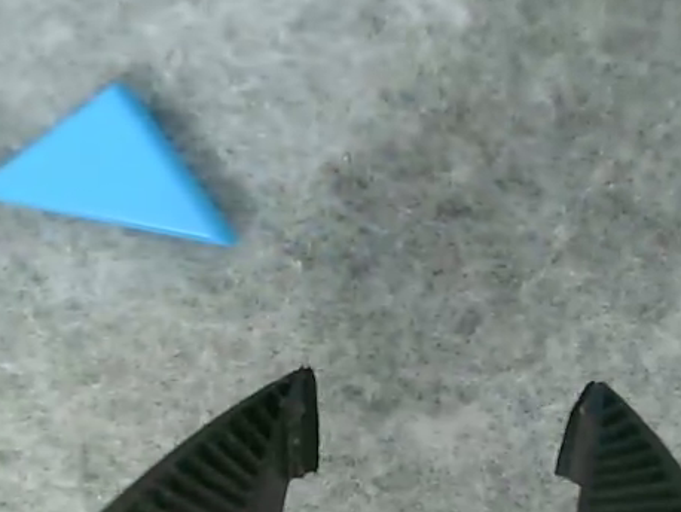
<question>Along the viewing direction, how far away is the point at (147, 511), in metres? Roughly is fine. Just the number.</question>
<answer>0.09</answer>
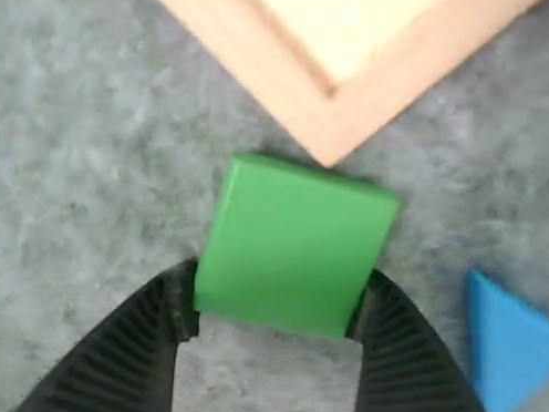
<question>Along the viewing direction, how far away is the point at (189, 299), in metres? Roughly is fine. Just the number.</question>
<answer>0.11</answer>
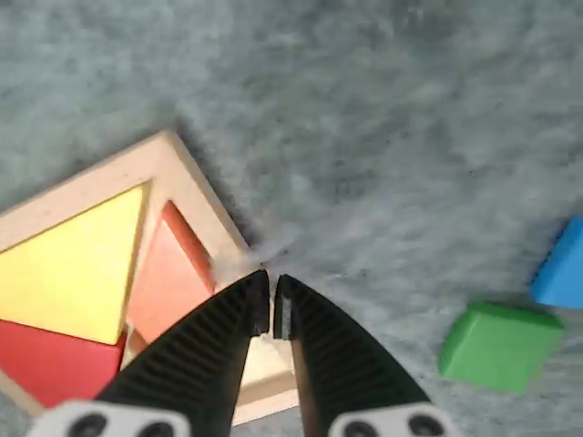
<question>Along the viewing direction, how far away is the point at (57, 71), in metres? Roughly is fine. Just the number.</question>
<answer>0.12</answer>
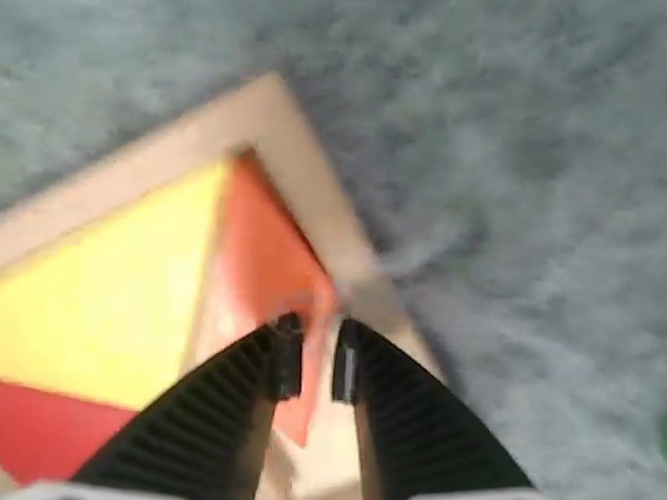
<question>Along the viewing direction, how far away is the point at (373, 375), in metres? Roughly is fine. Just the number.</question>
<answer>0.11</answer>
